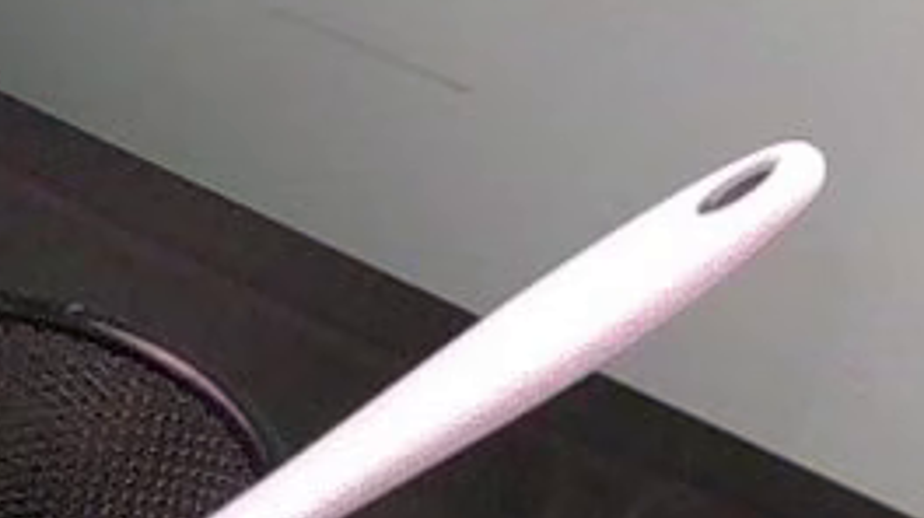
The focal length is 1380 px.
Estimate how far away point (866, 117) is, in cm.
69.2
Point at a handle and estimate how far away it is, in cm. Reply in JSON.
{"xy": [652, 267], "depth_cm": 15.7}
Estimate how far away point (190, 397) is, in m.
0.212
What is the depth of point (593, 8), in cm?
71.5
